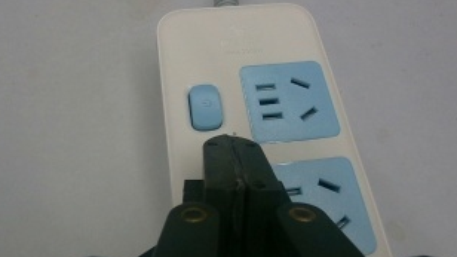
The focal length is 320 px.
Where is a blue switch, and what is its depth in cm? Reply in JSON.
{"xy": [205, 106], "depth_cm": 12.0}
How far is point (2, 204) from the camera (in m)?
0.134
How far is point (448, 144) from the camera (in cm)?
15.2
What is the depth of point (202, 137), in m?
0.118
